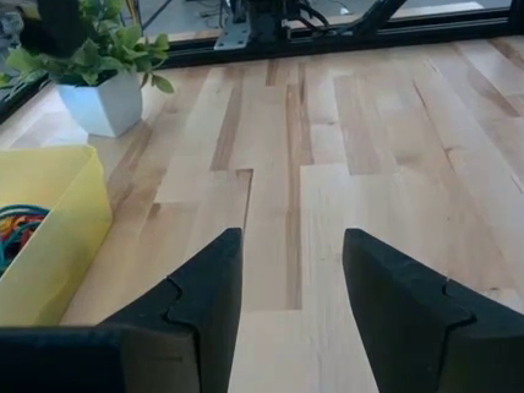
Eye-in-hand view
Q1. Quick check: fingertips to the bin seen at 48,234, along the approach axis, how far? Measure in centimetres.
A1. I'd say 12.5 centimetres.

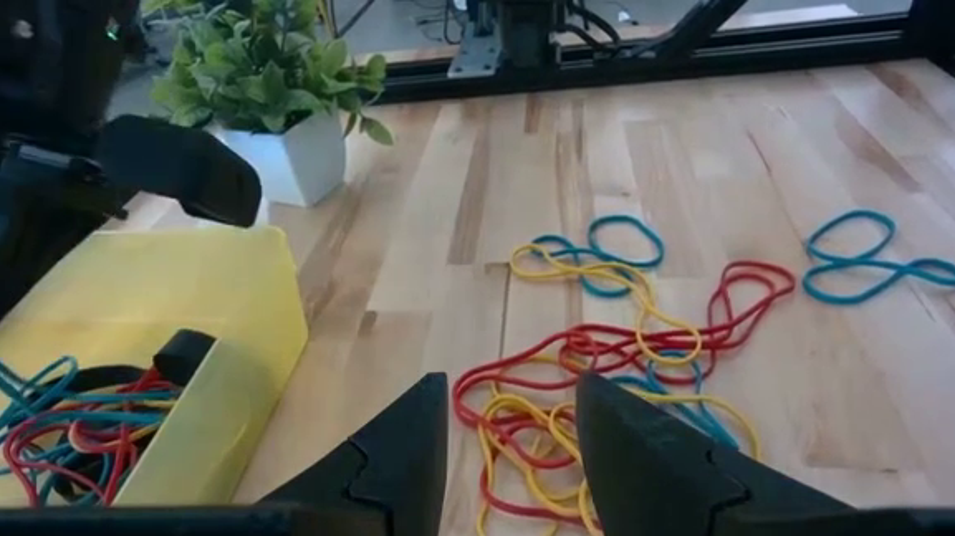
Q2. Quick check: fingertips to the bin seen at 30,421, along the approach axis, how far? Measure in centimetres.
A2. I'd say 13.2 centimetres.

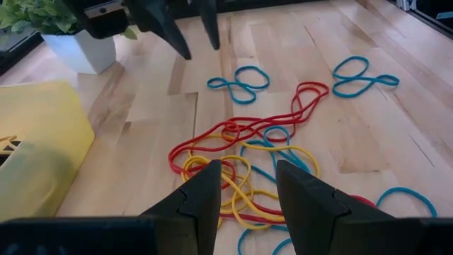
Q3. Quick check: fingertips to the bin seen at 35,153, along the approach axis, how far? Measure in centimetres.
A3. I'd say 6.4 centimetres.

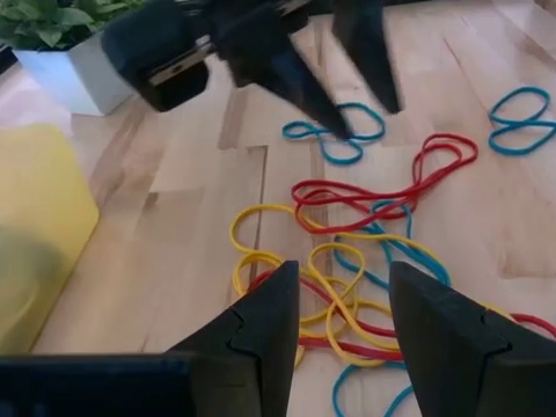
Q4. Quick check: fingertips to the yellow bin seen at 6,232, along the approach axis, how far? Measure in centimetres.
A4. I'd say 6.9 centimetres.

